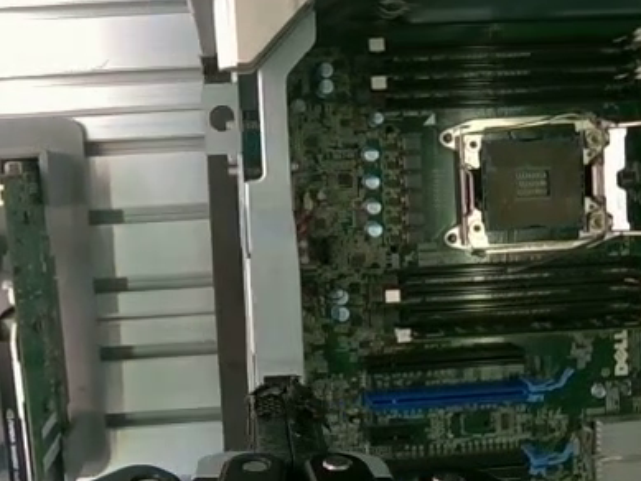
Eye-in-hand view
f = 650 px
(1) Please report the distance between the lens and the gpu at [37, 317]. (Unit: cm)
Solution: 30.4 centimeters
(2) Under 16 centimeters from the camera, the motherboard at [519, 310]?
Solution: Nope
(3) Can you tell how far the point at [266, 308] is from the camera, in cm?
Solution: 21.0 centimeters
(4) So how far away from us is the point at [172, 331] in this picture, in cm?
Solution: 37.4 centimeters
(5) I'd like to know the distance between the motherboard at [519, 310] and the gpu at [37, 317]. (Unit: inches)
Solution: 10.2 inches
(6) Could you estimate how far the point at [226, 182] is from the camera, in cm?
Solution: 35.2 centimeters
